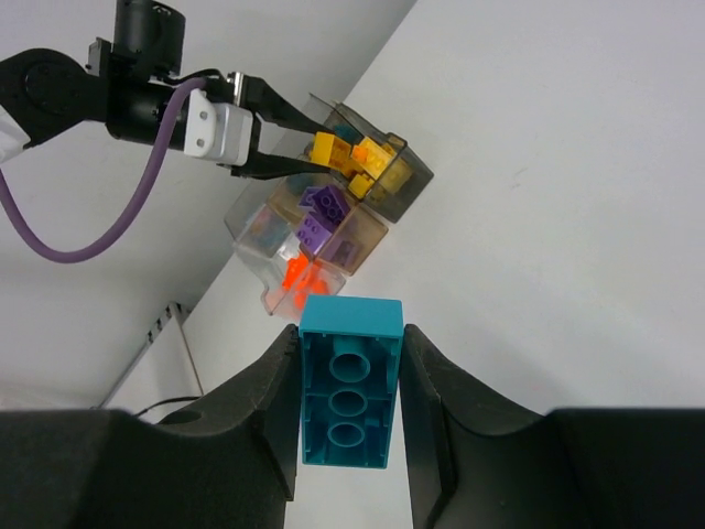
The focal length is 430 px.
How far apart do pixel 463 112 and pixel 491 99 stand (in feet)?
0.116

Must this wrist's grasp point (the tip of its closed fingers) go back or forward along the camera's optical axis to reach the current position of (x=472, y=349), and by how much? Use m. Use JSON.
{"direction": "forward", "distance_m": 0.238}

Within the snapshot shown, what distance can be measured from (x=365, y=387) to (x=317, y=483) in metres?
0.347

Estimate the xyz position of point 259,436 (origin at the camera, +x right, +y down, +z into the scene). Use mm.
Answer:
(-17, 29, 73)

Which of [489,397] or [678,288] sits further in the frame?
[678,288]

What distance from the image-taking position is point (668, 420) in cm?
3.3

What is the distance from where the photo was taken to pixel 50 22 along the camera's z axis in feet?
1.745

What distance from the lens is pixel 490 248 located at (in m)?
0.413

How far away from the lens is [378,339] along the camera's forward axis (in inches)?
5.46

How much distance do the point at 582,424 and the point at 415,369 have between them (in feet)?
0.225

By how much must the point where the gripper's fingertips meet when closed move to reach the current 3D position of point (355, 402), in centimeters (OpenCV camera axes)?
(0.1, 2.3, 0.0)

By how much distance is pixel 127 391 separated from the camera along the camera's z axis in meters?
0.755

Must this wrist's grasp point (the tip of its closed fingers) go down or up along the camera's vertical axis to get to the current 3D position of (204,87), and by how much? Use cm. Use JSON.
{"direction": "up", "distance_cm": 16.4}

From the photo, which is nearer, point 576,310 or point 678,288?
point 678,288

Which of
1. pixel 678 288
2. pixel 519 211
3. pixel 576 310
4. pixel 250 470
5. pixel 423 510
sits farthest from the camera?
pixel 519 211

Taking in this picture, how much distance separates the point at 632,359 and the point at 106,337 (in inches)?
31.83

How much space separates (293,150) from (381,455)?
54.2 cm

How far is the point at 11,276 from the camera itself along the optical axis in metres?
0.655

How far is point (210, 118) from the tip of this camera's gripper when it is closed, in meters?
0.242

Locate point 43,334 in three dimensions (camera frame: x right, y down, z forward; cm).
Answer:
(-53.1, 11.3, 72.3)

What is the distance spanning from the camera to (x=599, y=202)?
36.3cm

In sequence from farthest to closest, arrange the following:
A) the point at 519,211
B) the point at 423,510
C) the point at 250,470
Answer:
the point at 519,211 → the point at 423,510 → the point at 250,470

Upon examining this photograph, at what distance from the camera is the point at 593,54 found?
0.420 meters

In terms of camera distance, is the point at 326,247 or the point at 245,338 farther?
the point at 245,338

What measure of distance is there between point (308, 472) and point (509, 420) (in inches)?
17.10

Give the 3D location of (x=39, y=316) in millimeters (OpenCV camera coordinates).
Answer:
(-525, 81, 705)

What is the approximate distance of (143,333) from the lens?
80.9cm
